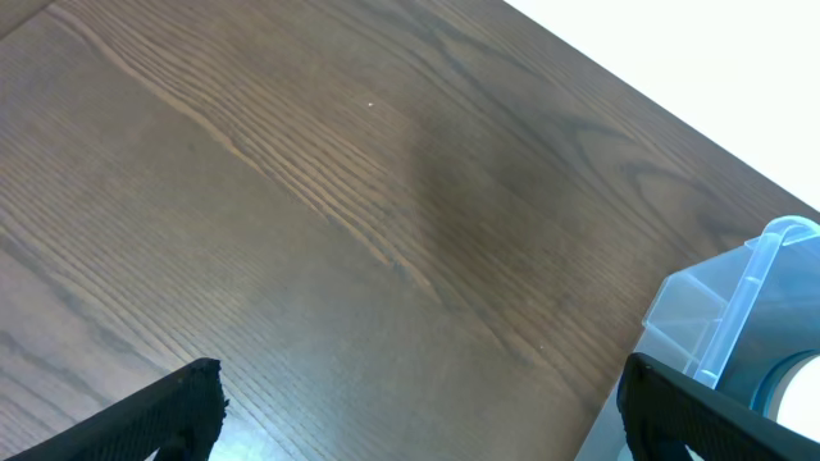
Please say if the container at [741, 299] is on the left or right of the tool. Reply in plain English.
The side of the gripper that the container at [741, 299] is on is the right.

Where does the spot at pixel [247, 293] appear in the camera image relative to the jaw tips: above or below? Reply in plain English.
The spot at pixel [247, 293] appears above the jaw tips in the camera image.

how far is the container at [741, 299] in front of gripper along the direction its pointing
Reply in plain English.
The along-axis distance from the fingertips to the container at [741, 299] works out to 170 millimeters.

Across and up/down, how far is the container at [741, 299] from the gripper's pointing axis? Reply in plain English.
The alignment correction needed for the container at [741, 299] in the end effector's frame is 232 millimeters right and 98 millimeters down.

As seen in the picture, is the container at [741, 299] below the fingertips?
No.

